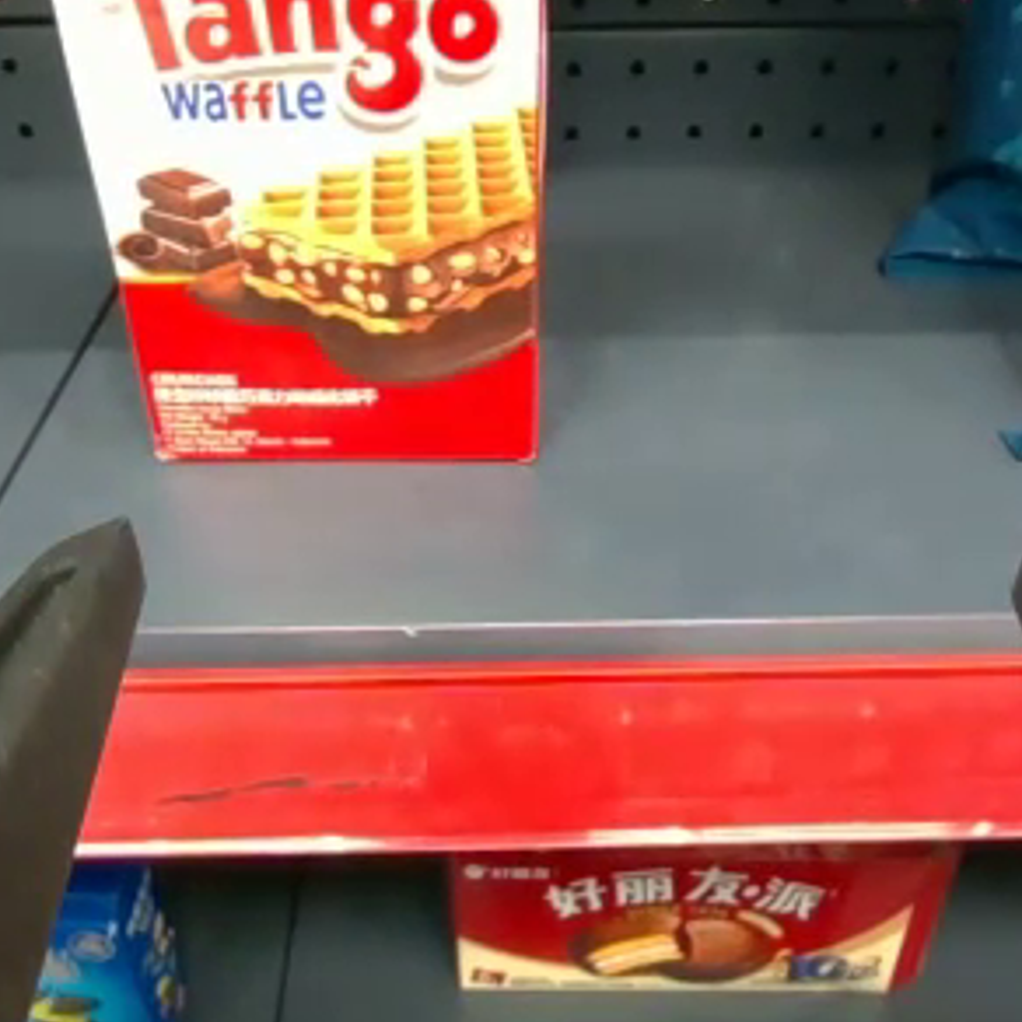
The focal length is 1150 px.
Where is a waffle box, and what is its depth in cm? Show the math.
Location: (306, 103)
Endpoints: (103, 215), (537, 215)
Apparent size = 537 − 103 = 434 px
True size ≈ 11.0 cm
Distance = focal length × true size / apparent size = 1150 × 11.0 / 434 = 29.1 cm
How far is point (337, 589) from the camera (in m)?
0.270
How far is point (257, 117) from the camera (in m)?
0.274
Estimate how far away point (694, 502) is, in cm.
29.4
